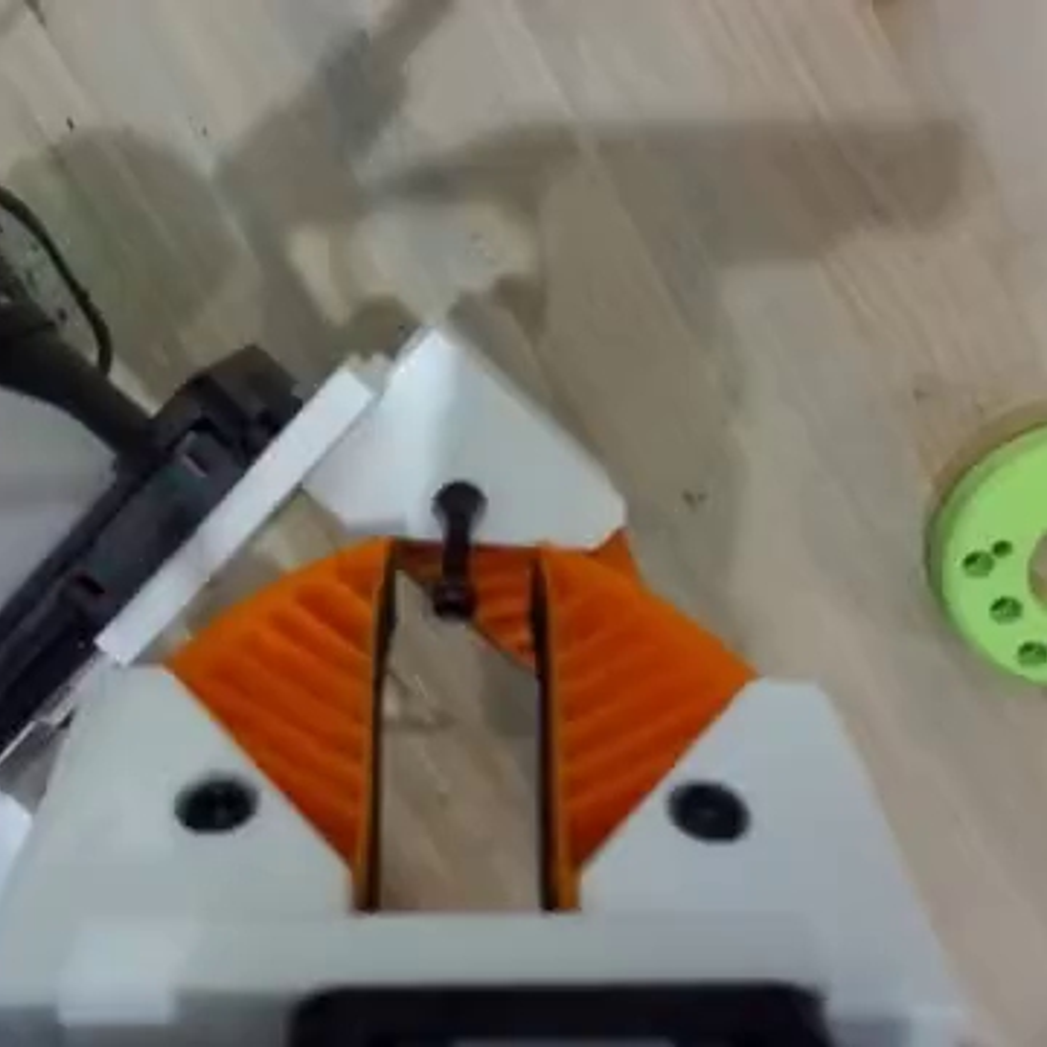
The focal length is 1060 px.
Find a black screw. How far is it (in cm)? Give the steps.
Location: (460, 498)
Edges: (455, 617), (460, 481)
Span in pixels = √((460 - 455)² + (617 - 481)²) = 136 px
True span ≈ 2.6 cm
Depth = focal length · true span / span in pixels = 1060 · 2.6 / 136 = 20.3 cm
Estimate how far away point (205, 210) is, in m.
0.362
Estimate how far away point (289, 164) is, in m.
0.355
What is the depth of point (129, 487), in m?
0.190
